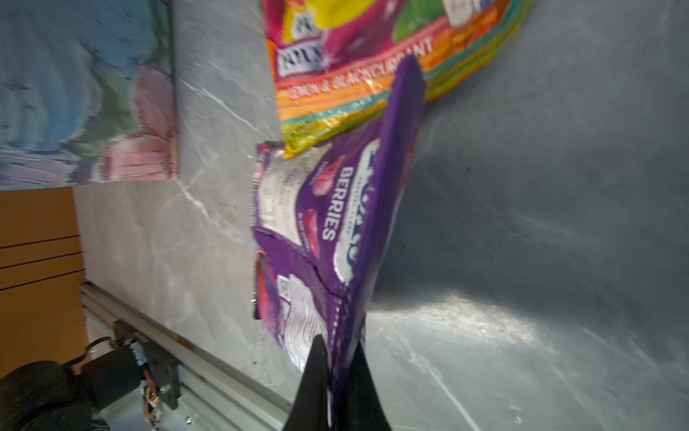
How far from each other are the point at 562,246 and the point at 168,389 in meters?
0.450

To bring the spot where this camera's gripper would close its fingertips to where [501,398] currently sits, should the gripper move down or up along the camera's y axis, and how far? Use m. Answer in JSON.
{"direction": "down", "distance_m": 0.041}

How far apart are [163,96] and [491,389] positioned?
1.117 ft

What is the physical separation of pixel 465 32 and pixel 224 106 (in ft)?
0.644

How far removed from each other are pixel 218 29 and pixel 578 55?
246 mm

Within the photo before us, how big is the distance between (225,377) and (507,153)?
0.321 metres

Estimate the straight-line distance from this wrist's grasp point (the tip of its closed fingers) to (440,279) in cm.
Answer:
7.1

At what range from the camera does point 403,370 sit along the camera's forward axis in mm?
153

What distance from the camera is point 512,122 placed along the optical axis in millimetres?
111

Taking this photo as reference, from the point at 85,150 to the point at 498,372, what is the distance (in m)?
0.320

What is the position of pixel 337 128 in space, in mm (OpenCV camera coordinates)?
(0, -39, 121)

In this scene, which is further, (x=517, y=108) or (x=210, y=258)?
(x=210, y=258)

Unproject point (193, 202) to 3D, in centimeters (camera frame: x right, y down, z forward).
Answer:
(-15.4, -0.8, 25.9)

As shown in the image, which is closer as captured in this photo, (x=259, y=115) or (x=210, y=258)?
(x=259, y=115)

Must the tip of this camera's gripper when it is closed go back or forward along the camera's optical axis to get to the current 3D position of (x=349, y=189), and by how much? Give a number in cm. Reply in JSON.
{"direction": "back", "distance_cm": 2.0}

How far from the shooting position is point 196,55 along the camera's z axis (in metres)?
0.229

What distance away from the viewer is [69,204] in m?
0.514

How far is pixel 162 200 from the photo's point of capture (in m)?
0.294

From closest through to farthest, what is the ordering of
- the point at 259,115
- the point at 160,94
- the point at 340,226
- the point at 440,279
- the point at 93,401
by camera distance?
1. the point at 340,226
2. the point at 440,279
3. the point at 259,115
4. the point at 160,94
5. the point at 93,401

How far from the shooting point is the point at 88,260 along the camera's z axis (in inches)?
19.16

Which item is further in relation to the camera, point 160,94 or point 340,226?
point 160,94

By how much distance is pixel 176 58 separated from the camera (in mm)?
247

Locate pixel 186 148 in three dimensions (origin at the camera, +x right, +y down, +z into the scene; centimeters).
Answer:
(-15.9, -6.2, 25.5)

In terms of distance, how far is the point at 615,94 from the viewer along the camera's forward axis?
94mm

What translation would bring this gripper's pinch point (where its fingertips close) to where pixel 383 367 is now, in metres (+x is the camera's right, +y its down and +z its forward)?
(0.030, 0.046, 0.064)

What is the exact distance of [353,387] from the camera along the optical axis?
0.222 feet

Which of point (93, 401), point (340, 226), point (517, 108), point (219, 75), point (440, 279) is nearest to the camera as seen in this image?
point (340, 226)
